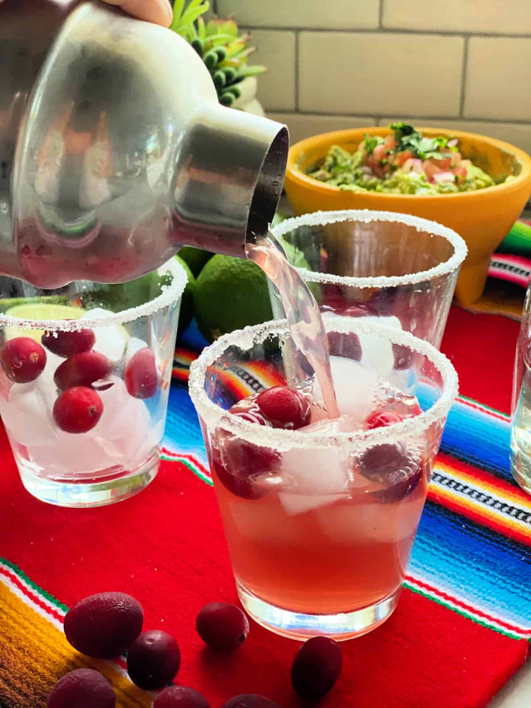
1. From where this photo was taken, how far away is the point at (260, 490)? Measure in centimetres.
roughly 41.2 centimetres
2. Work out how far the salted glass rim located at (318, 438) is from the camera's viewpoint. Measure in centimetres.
roughly 39.2 centimetres
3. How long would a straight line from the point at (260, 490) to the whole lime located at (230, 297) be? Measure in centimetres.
roughly 17.6 centimetres
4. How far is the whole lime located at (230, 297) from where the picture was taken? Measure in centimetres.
roughly 57.5 centimetres
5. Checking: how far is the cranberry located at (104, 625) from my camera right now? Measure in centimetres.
roughly 41.9 centimetres
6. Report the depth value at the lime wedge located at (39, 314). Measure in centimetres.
roughly 51.0 centimetres
